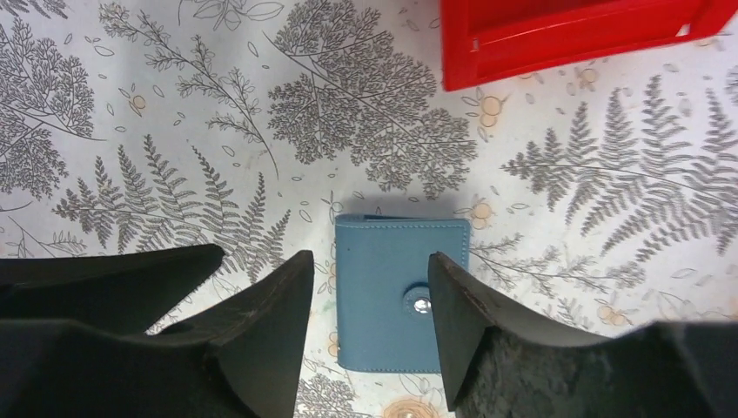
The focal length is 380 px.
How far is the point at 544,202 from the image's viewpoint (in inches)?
8.61

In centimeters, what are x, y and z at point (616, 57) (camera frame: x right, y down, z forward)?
(12.7, -8.1, 19.4)

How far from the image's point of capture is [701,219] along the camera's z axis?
0.215m

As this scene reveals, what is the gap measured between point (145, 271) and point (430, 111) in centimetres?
15.6

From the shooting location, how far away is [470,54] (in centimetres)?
15.7

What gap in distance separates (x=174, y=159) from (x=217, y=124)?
0.036 m

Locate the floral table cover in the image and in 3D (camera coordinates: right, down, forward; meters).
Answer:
(174, 104), at (-0.116, -0.063, 0.218)

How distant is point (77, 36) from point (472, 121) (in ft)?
0.748

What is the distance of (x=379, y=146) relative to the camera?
216 mm

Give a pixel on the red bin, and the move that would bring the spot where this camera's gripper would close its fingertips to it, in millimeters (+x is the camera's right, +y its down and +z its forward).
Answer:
(566, 36), offset (83, -93, 9)

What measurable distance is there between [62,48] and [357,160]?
0.592ft

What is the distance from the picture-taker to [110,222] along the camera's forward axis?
24.4 cm

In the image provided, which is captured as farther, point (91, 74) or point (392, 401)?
point (392, 401)

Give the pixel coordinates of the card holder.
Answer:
(392, 252)

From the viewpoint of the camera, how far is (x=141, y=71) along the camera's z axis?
214 millimetres

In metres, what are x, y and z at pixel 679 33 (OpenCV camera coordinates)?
(0.136, -0.080, 0.165)

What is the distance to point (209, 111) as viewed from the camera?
21.8 centimetres

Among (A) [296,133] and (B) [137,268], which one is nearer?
(B) [137,268]

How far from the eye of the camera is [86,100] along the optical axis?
0.726 ft

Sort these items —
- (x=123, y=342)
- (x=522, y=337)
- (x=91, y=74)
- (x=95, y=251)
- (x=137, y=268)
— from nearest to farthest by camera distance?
(x=123, y=342), (x=522, y=337), (x=137, y=268), (x=91, y=74), (x=95, y=251)
